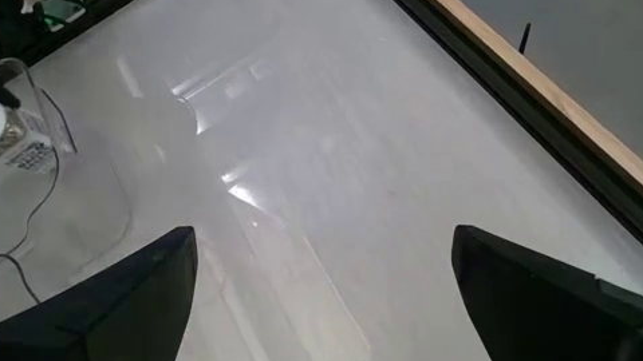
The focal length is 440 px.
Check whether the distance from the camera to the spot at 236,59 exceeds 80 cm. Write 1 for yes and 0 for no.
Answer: 0
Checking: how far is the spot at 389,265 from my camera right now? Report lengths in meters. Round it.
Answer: 0.33 m.
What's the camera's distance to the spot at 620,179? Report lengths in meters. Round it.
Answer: 0.31 m.
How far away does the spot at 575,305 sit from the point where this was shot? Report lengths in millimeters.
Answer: 71 mm.
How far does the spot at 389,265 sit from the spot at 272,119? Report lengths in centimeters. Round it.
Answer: 17 cm.
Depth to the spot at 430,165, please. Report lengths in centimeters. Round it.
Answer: 36 cm.
